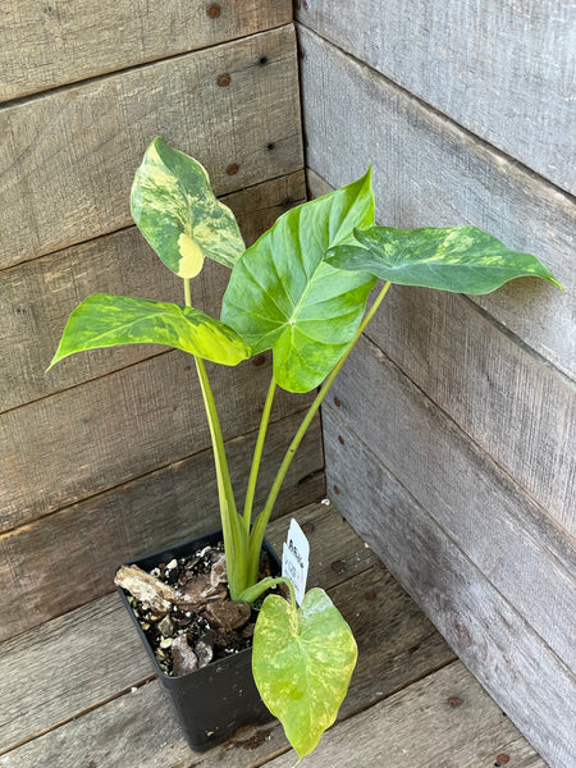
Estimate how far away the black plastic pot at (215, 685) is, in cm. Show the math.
Edge pixels: (202, 536), (200, 752)
Actual span ≈ 28.3 cm
Span in pixels = √((202 - 200)² + (752 - 536)²) = 216 px
Focal length ≈ 940 px
Distance = focal length · actual span / span in pixels = 940 · 28.3 / 216 = 123.2 cm
